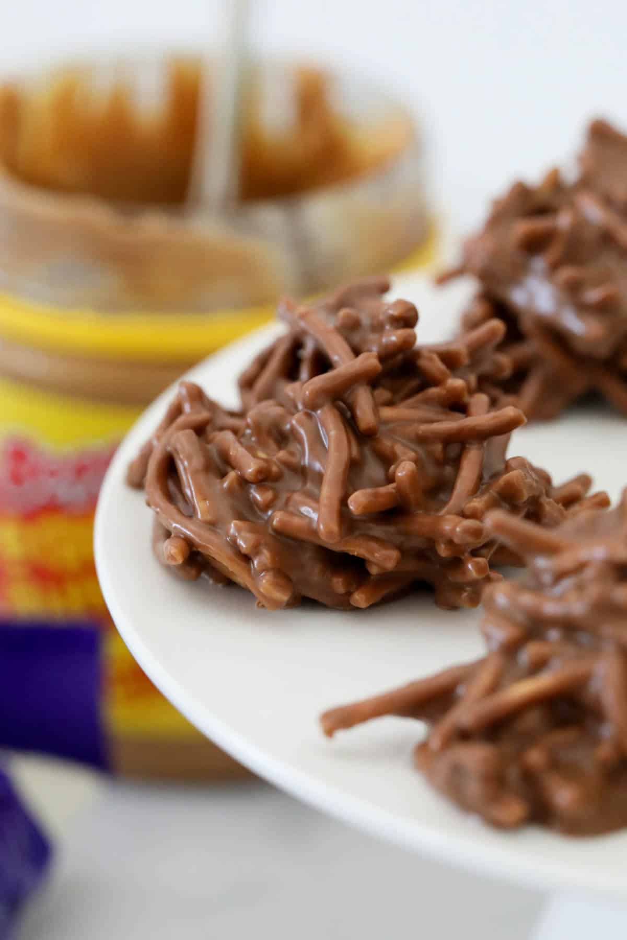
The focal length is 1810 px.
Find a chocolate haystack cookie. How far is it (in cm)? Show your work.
Pixel: (347, 463)
Edge pixels: (132, 482), (584, 479)
Size in pixels = sqrt((584 - 132)**2 + (482 - 479)**2) = 452 px
Physical size ~ 6.0 cm
Depth = focal length * physical size / size in pixels = 1810 * 6.0 / 452 = 24.0 cm
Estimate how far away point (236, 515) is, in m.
0.238
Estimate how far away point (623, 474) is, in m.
0.269
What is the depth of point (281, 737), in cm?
21.6
